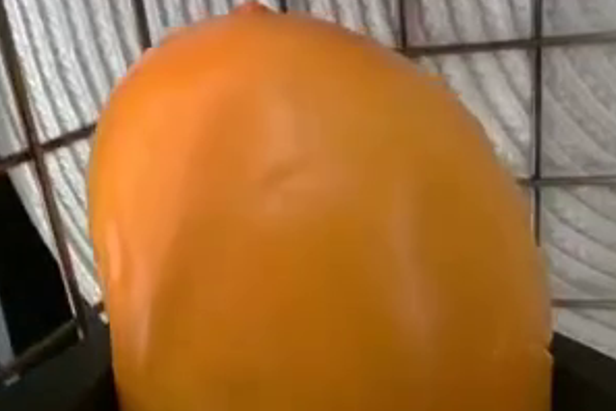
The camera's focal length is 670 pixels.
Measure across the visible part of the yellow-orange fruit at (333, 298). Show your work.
True size ~ 5.4 cm
Edge pixels: (102, 298), (548, 298)
Size in pixels = 548 - 102 = 446 px
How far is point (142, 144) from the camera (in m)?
0.077
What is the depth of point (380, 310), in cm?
7.2
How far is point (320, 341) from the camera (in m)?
0.073
